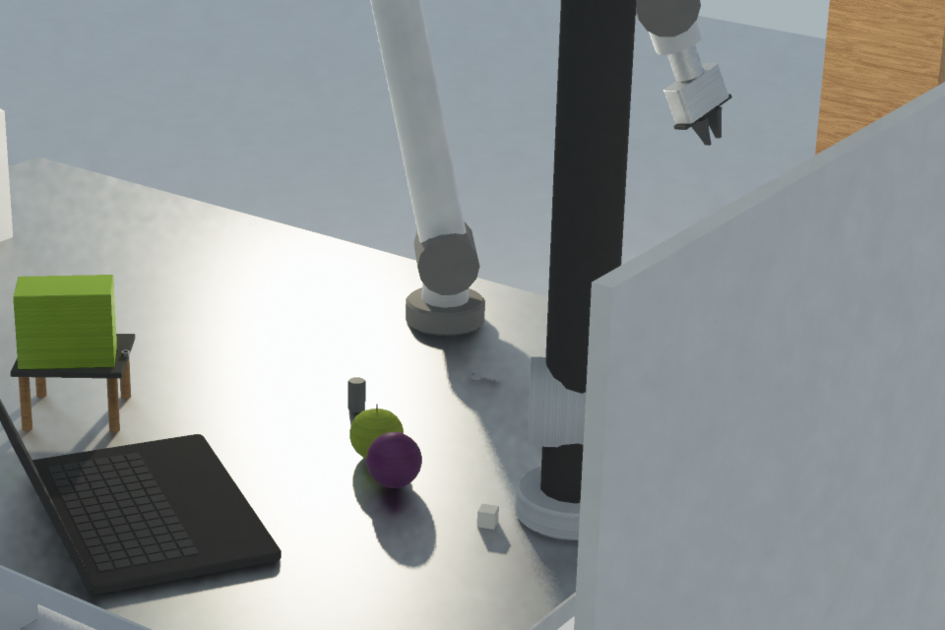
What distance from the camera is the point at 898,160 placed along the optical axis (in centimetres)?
208.6

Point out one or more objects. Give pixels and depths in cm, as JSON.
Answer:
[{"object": "cylinder", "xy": [356, 395], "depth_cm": 258.9}, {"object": "box", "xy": [65, 322], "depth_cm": 247.8}]

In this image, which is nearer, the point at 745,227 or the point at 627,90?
the point at 745,227

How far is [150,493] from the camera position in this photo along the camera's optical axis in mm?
2357

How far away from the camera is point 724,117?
6181 mm

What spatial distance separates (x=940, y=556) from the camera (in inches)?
99.99

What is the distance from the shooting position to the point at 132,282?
2.994 meters

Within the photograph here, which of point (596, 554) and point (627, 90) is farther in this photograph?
point (627, 90)

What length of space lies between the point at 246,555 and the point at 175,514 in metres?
0.128

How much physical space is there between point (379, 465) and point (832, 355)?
1.925 feet

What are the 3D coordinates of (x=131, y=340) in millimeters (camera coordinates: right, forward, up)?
(-436, 2588, -32)

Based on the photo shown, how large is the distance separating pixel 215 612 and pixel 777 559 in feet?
1.944

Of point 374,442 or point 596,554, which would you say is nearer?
point 596,554

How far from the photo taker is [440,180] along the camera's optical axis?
109.11 inches

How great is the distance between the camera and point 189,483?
7.823 feet

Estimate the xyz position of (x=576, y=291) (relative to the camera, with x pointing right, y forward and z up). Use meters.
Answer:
(0.114, 2.214, 0.025)

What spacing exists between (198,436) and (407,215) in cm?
284.5

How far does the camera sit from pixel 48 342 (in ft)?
8.155
